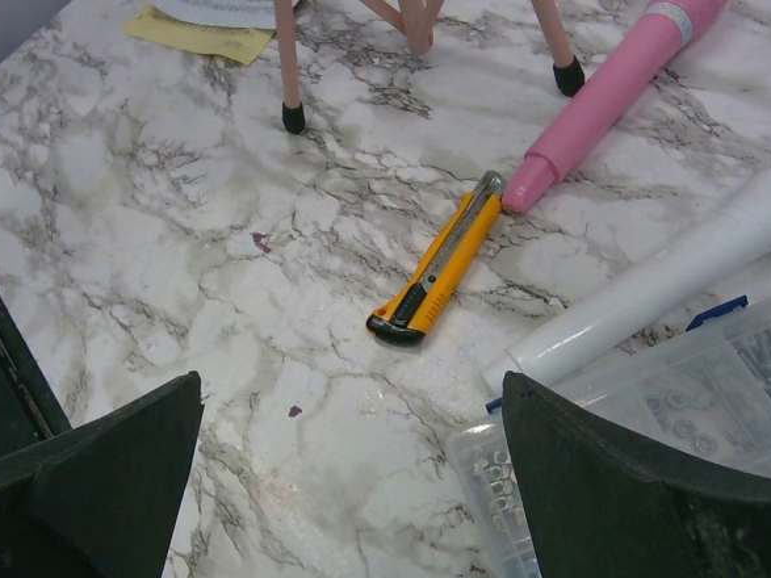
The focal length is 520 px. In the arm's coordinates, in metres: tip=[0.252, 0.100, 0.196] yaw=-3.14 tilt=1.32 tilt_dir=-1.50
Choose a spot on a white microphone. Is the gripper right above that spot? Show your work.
White microphone: pixel (742, 230)
Going straight down, the gripper lands at: (440, 476)
Gap right in the image ≈ 0.181 m
Gap up in the image ≈ 0.116 m
Image right, in the arm's axes = (cos(yaw), sin(yaw)) = (cos(-3.14), sin(-3.14)) = (-1.000, -0.002)
Image up, in the arm's axes = (-sin(yaw), cos(yaw)) = (0.002, -1.000)
Move = gap right · image right + gap up · image up = 0.181 · (-1.000, -0.002) + 0.116 · (0.002, -1.000) = (-0.181, -0.116) m
Target = tip + move = (0.252, 0.100) + (-0.181, -0.116) = (0.071, -0.016) m
Length of the move = √((-0.181)² + (-0.116)²) = 0.215 m
Lined up (within 0.02 m)? 0.215 ≥ 0.02, so no
